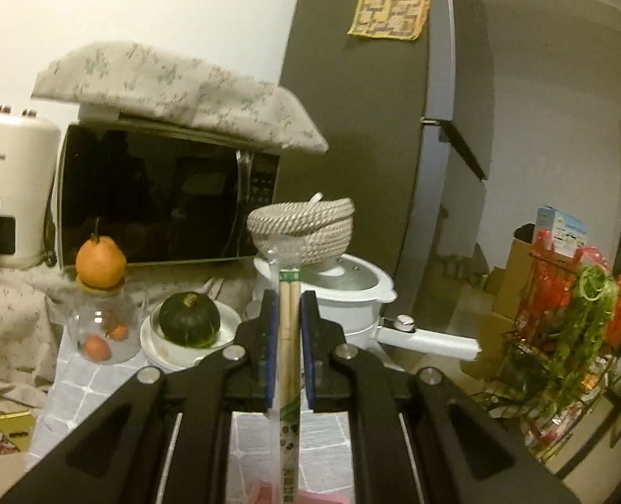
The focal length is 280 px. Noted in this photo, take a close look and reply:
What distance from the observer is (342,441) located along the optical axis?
30.8cm

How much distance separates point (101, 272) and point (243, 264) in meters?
0.382

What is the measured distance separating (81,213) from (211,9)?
748 mm

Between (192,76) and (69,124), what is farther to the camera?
(192,76)

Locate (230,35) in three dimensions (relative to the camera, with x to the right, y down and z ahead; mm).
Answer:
(-245, -691, 651)

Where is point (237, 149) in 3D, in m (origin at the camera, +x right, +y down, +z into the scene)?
(-0.141, -0.199, 0.493)

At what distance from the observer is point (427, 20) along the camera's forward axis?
1.481ft

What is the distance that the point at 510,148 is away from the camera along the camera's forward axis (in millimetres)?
2061

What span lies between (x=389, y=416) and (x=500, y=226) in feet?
9.326

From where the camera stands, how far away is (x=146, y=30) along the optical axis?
0.468 metres

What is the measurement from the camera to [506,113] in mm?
2014

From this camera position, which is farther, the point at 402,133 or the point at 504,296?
the point at 504,296

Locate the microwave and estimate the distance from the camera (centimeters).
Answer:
(166,199), 42.6 centimeters

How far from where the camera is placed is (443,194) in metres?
0.528

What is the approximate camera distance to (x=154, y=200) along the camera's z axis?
410 mm

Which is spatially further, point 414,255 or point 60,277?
point 414,255

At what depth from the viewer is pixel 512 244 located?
0.863m

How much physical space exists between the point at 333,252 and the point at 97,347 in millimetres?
396
